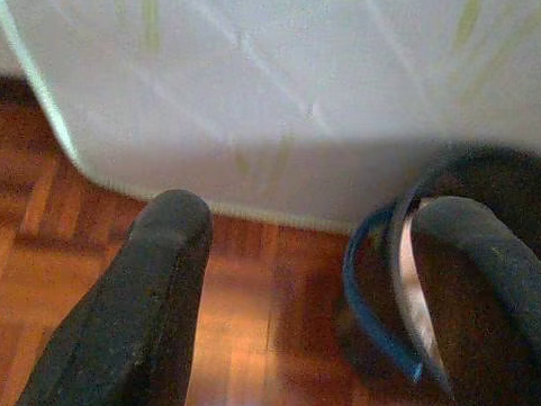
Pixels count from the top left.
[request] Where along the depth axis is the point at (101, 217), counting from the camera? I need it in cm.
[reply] 66.9
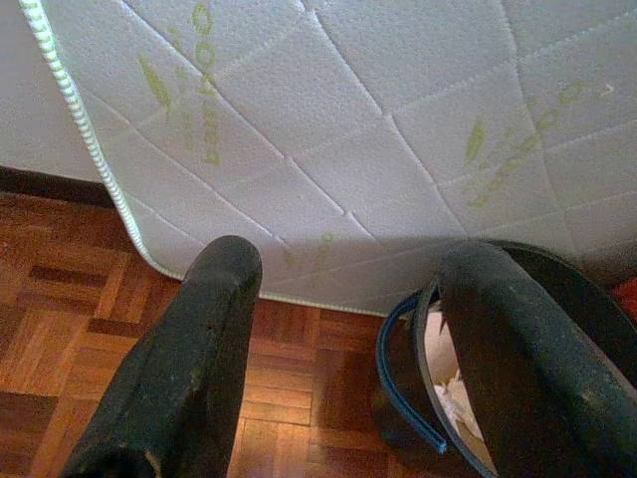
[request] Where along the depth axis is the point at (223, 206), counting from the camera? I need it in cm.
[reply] 47.8
